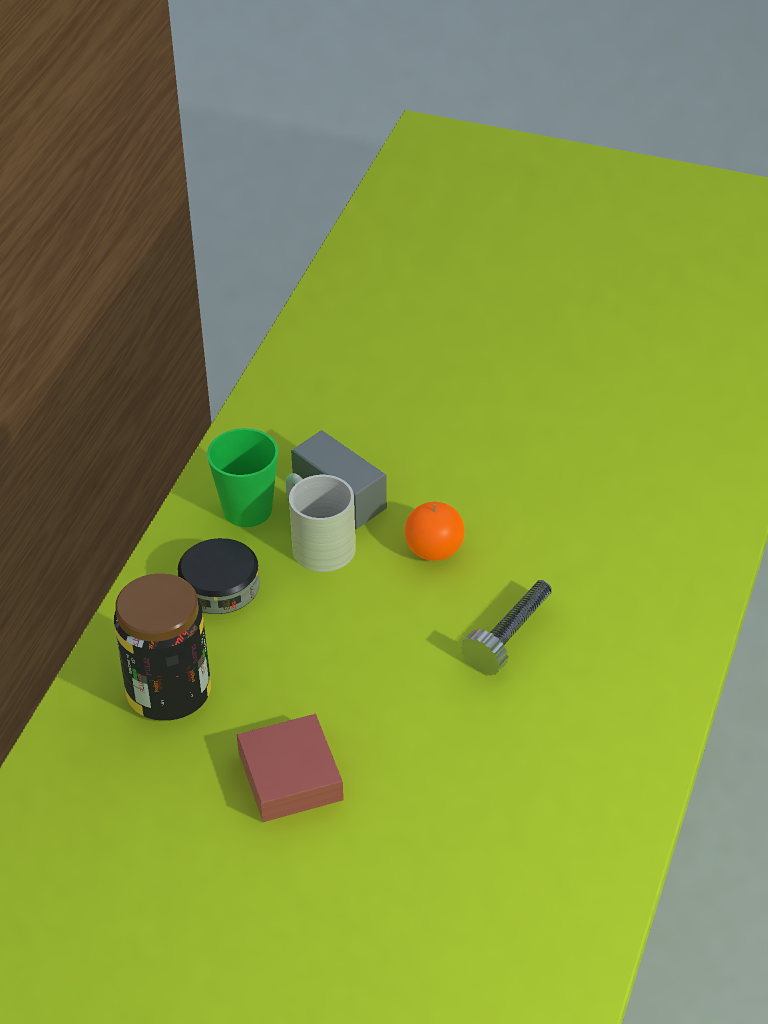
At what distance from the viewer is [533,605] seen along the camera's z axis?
6.654 feet

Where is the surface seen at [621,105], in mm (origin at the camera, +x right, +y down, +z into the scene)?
(510, -872, 4213)

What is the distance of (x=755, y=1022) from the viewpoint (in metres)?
2.644

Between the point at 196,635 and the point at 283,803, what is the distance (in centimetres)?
18.3

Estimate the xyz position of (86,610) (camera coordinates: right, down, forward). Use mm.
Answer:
(-452, 150, 2983)

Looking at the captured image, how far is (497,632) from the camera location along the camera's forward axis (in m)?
1.997

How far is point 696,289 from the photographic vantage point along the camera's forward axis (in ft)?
7.999

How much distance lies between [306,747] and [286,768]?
0.103ft

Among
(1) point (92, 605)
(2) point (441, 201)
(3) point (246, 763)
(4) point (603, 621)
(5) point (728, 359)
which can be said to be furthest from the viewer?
(1) point (92, 605)

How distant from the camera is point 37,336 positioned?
8.541 feet

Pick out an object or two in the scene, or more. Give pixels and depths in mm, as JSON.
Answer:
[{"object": "block", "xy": [346, 468], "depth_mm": 2139}, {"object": "jar", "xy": [162, 646], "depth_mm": 1879}]

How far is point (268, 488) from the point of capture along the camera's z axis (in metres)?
2.121

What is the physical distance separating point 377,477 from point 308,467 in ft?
0.266

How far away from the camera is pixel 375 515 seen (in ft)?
7.089

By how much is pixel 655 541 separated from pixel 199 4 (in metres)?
2.783

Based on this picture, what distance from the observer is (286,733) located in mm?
1909

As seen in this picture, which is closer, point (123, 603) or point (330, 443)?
point (123, 603)

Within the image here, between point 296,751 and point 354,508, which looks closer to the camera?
point 296,751
